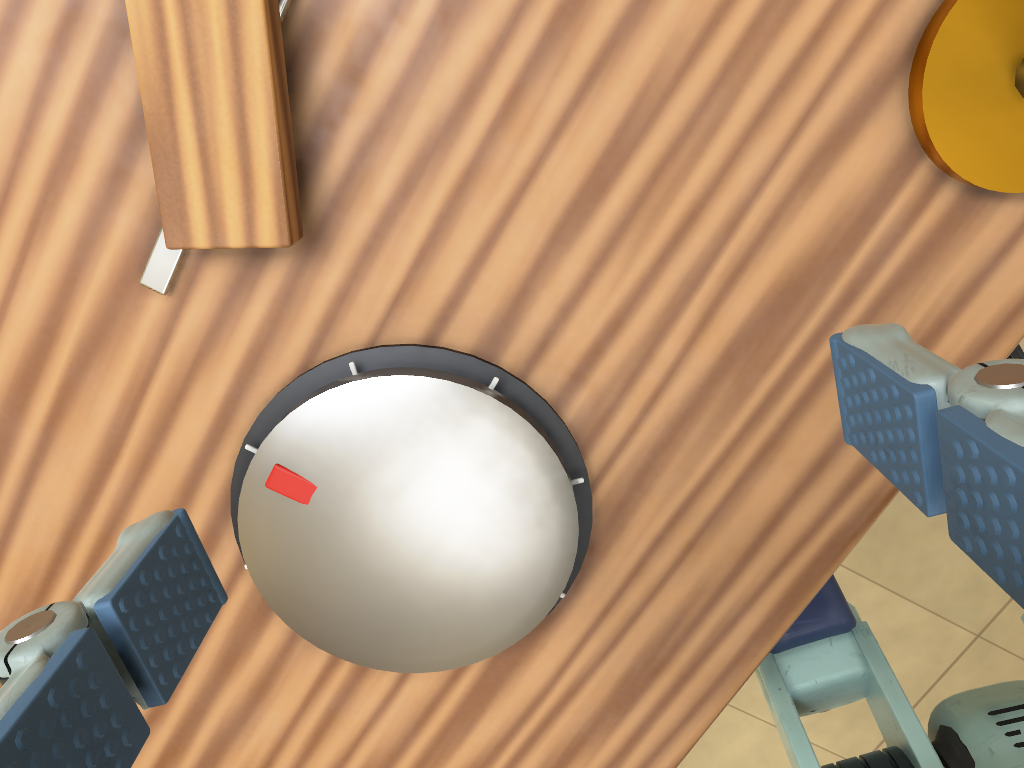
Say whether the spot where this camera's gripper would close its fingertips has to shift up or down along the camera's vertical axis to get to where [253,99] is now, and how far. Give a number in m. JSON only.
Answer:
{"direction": "up", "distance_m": 0.146}

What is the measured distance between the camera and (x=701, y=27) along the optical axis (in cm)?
38.3

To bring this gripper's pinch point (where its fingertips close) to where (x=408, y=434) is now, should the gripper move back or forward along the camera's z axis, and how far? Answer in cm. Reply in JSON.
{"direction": "forward", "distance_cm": 25.2}

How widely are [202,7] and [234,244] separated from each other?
10.2 cm

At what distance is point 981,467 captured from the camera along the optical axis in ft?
0.375

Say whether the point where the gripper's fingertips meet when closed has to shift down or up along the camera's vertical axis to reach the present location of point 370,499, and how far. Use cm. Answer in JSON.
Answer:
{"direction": "down", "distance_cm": 4.3}

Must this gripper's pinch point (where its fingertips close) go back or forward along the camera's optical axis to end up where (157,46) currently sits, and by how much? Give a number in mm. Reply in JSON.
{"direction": "forward", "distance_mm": 181}

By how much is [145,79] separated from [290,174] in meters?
0.072

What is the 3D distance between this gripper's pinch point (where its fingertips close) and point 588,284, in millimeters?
267

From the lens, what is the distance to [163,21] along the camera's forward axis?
0.349m

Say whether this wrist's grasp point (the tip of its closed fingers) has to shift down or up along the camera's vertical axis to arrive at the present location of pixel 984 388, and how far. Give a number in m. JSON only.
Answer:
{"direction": "up", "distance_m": 0.018}

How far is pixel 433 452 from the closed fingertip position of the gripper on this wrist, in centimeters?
25.9

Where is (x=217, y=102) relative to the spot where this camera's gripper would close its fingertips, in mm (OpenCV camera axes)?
(-132, -145, 189)

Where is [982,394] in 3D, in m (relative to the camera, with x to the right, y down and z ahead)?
(0.071, 0.002, 0.122)

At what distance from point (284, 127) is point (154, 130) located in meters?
0.057

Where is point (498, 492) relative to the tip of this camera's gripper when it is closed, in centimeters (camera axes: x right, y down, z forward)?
(-0.7, 4.0, 26.4)

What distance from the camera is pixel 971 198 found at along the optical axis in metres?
0.413

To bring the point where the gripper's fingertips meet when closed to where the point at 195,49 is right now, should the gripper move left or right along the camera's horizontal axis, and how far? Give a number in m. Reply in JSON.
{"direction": "left", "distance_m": 0.139}

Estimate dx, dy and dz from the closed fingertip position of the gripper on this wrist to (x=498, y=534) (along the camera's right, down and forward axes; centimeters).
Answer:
(-0.7, 6.4, 27.2)

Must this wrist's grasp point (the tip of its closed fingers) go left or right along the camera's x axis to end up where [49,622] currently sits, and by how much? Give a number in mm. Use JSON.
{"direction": "left", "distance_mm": 79}
